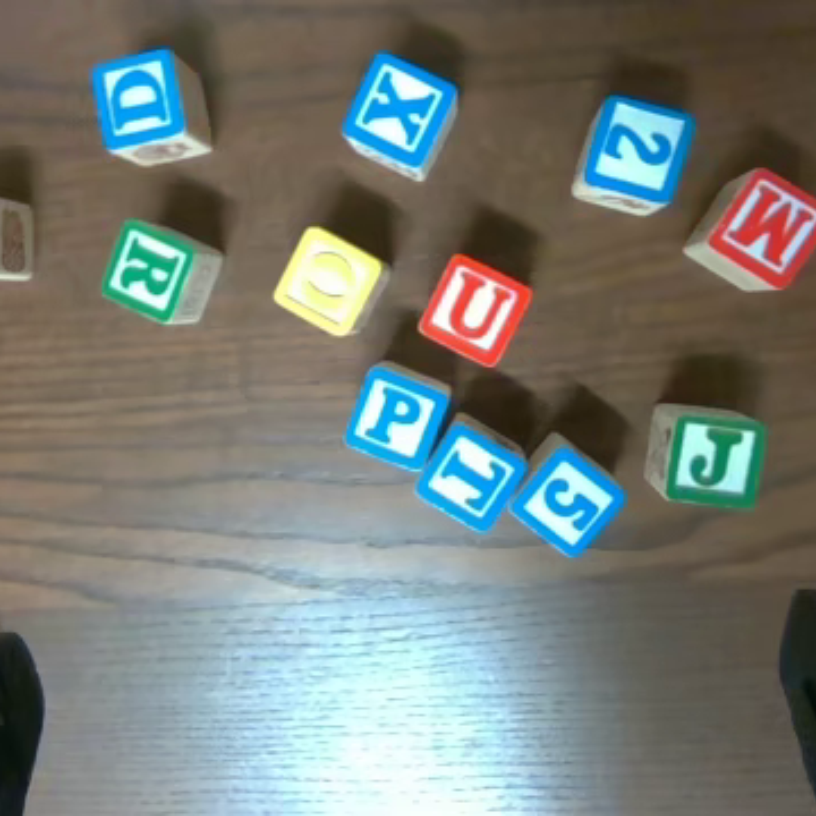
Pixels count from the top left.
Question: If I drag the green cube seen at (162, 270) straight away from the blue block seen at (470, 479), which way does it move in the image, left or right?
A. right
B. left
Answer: B. left

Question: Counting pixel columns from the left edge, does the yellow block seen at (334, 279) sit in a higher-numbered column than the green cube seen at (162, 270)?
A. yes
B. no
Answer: A. yes

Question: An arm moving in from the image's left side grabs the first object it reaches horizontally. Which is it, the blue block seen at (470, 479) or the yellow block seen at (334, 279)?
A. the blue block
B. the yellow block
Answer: B. the yellow block

